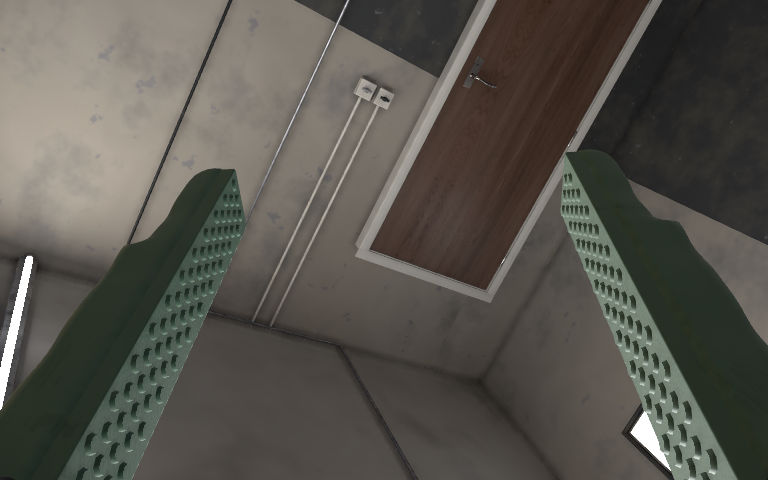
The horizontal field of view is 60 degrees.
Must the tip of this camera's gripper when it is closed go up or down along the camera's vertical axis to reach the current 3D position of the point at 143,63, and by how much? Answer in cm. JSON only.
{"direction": "up", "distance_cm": 70.6}

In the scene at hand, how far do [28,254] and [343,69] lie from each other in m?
1.587

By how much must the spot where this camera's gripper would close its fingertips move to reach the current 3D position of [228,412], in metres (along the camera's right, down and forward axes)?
(-0.602, 0.677, 2.377)

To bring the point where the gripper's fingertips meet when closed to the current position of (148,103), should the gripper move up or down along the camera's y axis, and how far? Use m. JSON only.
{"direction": "up", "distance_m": 0.558}

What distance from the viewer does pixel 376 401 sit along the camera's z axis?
3.219 m

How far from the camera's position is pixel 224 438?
2384 mm

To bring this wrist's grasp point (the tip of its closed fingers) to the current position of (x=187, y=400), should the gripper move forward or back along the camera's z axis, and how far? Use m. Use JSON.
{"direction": "forward", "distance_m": 2.322}

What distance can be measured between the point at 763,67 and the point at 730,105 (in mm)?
215

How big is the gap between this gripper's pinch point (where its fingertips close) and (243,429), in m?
2.490

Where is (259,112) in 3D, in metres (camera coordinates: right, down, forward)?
(-0.555, -0.568, 2.945)

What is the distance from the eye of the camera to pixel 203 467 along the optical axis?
2188 millimetres

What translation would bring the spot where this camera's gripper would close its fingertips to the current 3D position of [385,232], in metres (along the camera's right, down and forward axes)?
(0.004, -0.025, 3.136)

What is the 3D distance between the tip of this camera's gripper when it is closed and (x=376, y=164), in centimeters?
311.0

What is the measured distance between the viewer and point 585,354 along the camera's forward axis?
3.496 m

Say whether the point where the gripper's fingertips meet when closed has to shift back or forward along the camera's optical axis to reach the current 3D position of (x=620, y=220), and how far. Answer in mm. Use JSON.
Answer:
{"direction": "back", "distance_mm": 40}

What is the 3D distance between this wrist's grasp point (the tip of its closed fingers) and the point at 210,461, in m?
2.278

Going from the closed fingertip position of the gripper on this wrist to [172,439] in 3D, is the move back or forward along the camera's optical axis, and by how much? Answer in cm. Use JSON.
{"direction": "forward", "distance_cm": 207.6}

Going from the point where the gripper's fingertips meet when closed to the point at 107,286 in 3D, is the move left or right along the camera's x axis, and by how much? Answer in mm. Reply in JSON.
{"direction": "left", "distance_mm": 54}

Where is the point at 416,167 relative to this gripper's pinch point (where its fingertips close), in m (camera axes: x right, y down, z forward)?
(0.154, -0.340, 3.052)

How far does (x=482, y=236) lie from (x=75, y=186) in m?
1.984
